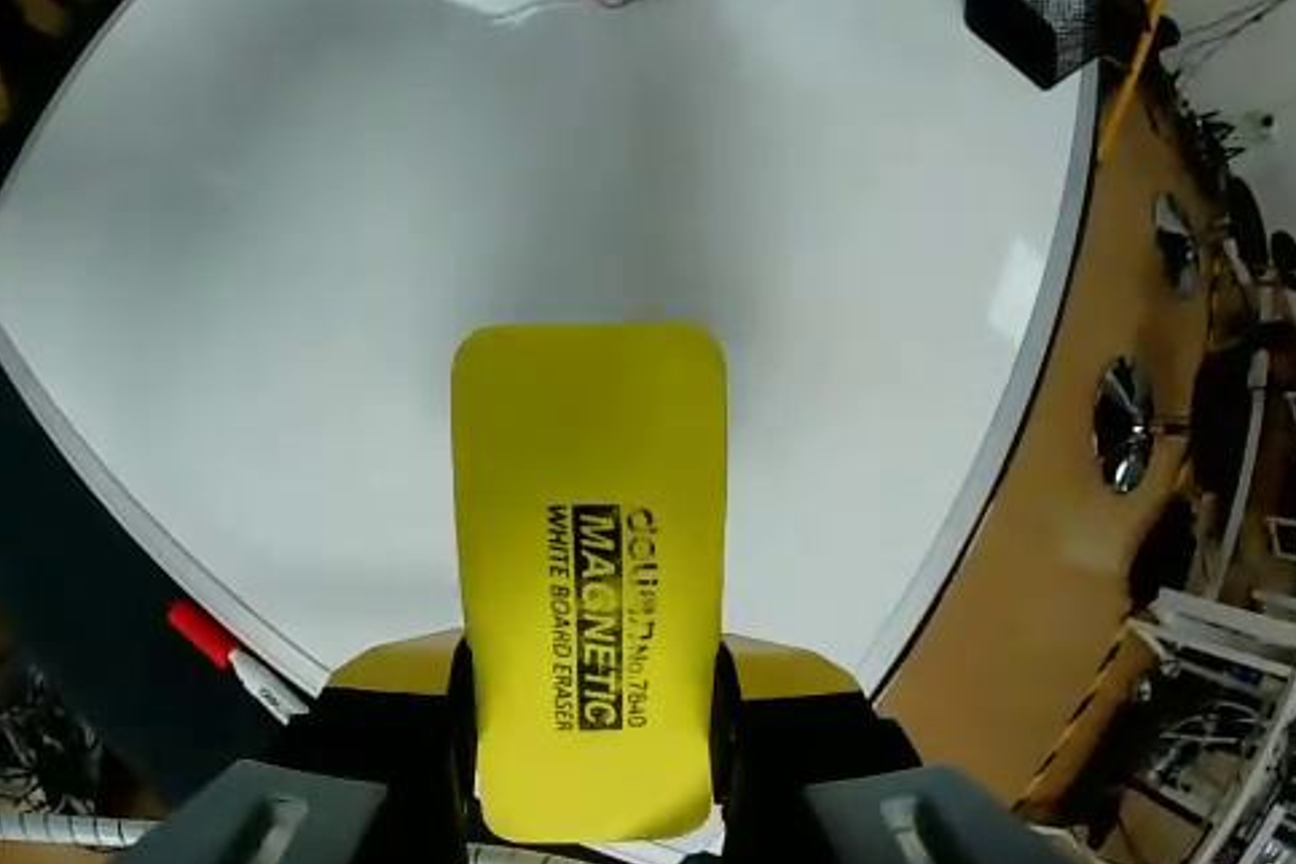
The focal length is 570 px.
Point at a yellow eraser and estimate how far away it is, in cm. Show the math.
Location: (588, 425)
Opposite edges: (462, 583), (720, 583)
Size in pixels = 720 - 462 = 258 px
True size: about 4.3 cm
Depth = focal length * true size / size in pixels = 570 * 4.3 / 258 = 9.5 cm
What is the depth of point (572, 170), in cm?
21.3
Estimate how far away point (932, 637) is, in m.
0.219
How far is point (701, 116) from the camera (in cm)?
21.7
